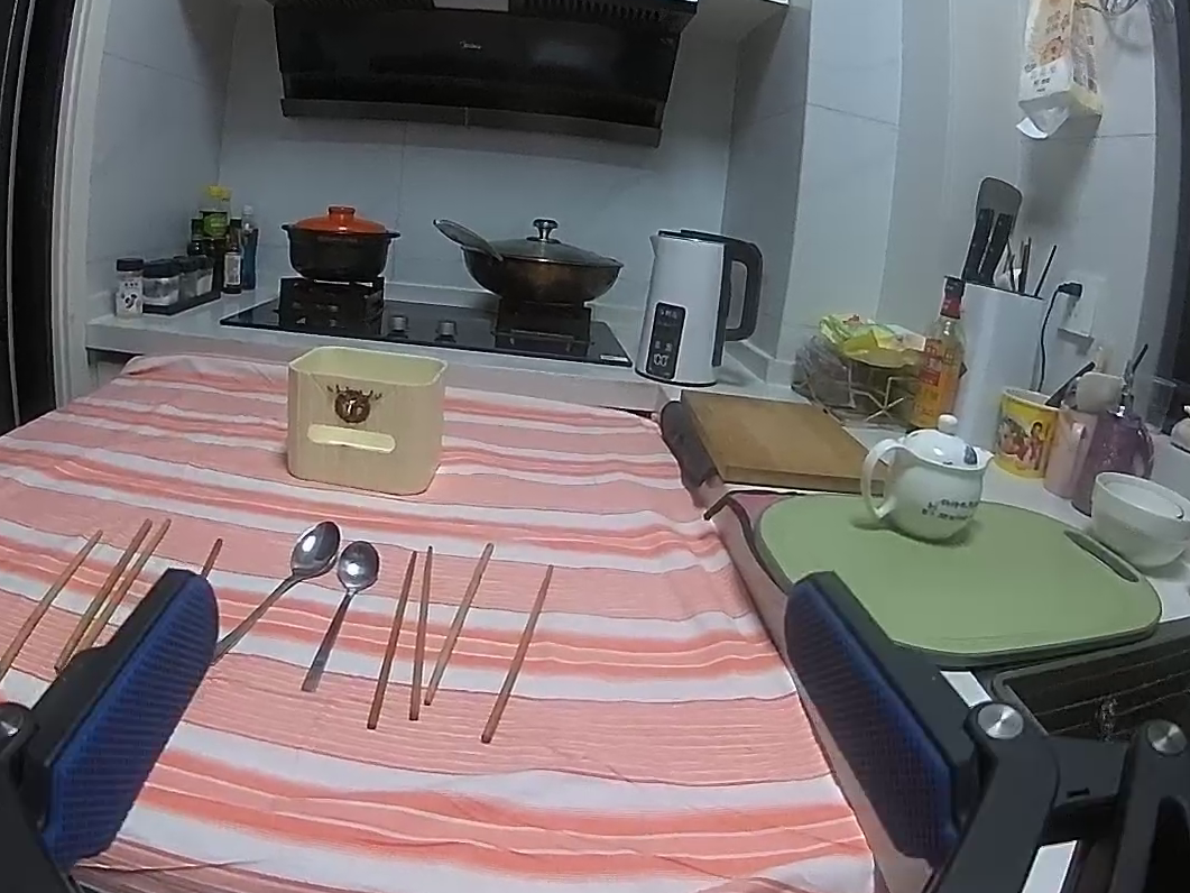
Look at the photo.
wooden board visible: yes
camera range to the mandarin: mandarin not visible
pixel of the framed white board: no framed white board in this image
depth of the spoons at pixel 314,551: 22.0in
